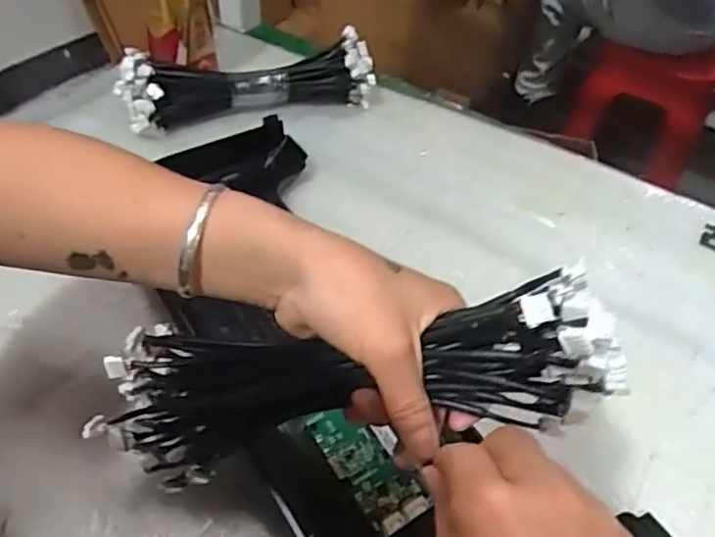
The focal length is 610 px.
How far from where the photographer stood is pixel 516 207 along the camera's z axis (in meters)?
0.602

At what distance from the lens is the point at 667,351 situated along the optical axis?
486 millimetres

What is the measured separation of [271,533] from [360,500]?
0.058 metres

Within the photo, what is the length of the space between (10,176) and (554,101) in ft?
6.419

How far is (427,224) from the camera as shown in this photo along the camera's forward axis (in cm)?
58.8

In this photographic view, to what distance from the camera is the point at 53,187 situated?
0.939 feet

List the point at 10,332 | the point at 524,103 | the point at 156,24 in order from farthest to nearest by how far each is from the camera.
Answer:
the point at 524,103, the point at 156,24, the point at 10,332

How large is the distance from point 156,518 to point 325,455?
0.363 feet

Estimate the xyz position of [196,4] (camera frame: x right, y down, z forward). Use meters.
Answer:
(-0.164, -0.268, 0.618)

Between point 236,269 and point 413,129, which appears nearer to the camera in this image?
point 236,269

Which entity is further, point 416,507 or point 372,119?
point 372,119

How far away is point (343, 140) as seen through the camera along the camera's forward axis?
0.670 m

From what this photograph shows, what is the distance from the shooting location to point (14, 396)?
0.428 metres

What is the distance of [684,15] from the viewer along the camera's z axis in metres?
1.406

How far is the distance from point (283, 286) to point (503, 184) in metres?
0.402

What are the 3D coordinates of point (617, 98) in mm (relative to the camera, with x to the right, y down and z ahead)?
(694, -453, 1624)

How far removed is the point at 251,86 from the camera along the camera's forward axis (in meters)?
0.647

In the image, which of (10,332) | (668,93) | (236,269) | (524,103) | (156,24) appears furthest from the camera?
(524,103)

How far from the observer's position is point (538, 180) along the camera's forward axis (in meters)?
0.633

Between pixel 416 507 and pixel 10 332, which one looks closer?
pixel 416 507

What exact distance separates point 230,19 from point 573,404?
79.6 centimetres

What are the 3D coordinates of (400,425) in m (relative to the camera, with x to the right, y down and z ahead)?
(0.019, 0.071, 0.274)

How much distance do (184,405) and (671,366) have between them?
368mm
